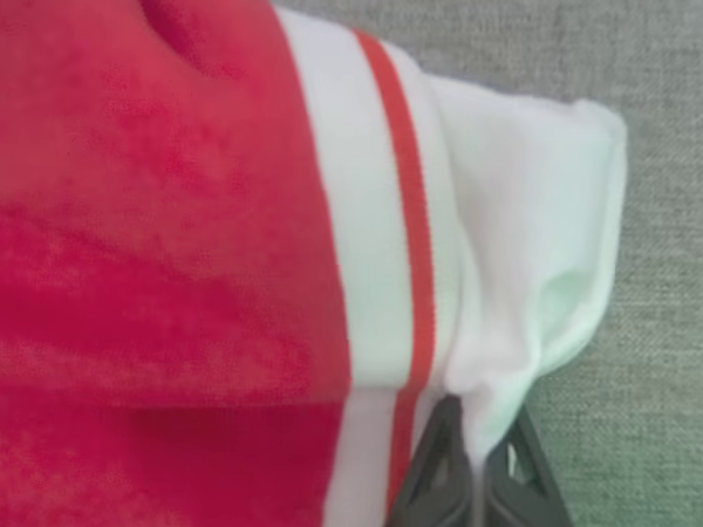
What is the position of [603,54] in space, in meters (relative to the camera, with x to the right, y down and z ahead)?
(0.048, -0.041, 0.108)

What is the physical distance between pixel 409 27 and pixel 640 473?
0.094m

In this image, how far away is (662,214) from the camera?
9.9 centimetres

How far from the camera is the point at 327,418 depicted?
0.096m

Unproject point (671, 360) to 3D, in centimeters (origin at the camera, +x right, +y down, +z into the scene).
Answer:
(5.6, 1.7, 9.4)

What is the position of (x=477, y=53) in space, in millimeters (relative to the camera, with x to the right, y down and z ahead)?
(24, -40, 112)

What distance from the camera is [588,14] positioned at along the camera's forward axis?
0.110 meters

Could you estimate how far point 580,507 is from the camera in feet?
0.304

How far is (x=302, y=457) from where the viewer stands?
0.312 ft

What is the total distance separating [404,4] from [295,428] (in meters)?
0.083

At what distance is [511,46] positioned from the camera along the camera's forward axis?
111 millimetres

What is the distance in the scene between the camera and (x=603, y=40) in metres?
0.108

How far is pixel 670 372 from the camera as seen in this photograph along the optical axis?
9.3 centimetres

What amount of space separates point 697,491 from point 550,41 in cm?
8.8

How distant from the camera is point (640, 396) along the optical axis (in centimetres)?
9.4
